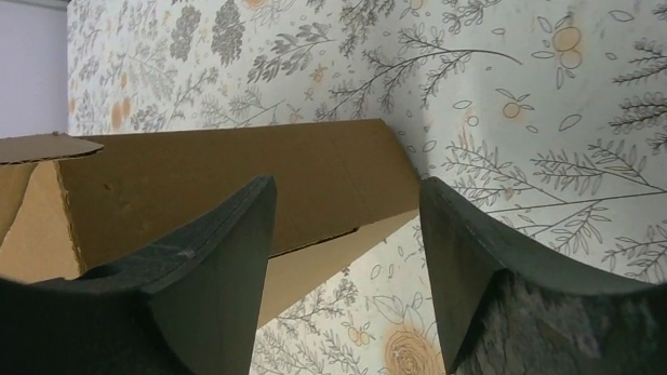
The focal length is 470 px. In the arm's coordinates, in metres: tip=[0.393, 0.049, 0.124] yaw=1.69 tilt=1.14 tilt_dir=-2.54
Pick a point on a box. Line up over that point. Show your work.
Box: at (30, 208)
Where the gripper would land: (519, 173)
Error right in the image ~ -0.099 m
Error up in the image ~ -0.010 m
Image right, in the arm's axes = (cos(yaw), sin(yaw)) = (cos(1.69), sin(1.69)) = (-0.119, 0.993)
Image up, in the arm's axes = (-sin(yaw), cos(yaw)) = (-0.993, -0.119)
Move = error right * image right + error up * image up = -0.099 * (-0.119, 0.993) + (-0.010) * (-0.993, -0.119) = (0.022, -0.097) m
New position = tip + move = (0.393, 0.049) + (0.022, -0.097) = (0.415, -0.048) m
Length of the move = sqrt(0.022**2 + (-0.097)**2) = 0.099 m
Lined up before the move (within 0.02 m)? 0.099 >= 0.02, so no
